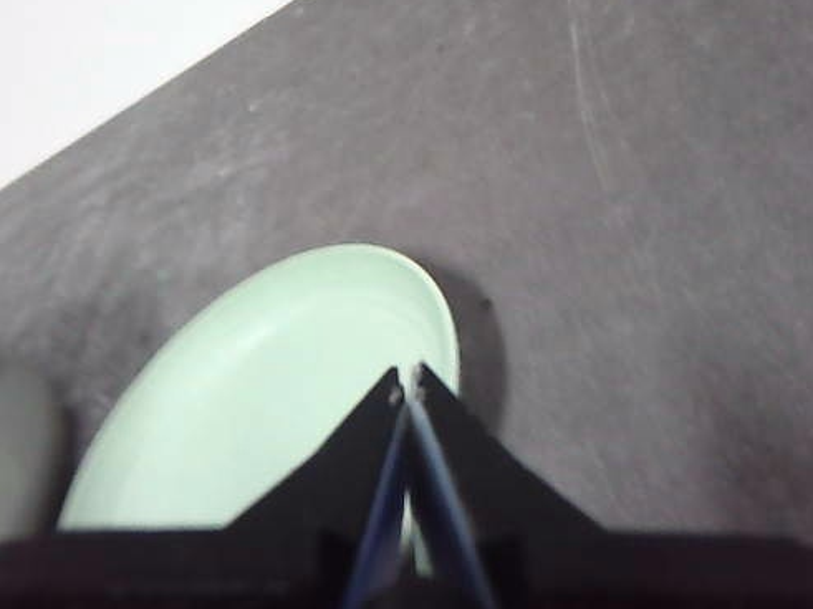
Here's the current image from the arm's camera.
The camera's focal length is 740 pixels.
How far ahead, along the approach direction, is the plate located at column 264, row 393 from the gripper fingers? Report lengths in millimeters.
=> around 185 mm
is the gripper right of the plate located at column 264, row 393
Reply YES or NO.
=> YES
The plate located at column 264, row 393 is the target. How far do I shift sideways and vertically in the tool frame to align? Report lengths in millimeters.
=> 67 mm left, then 121 mm down
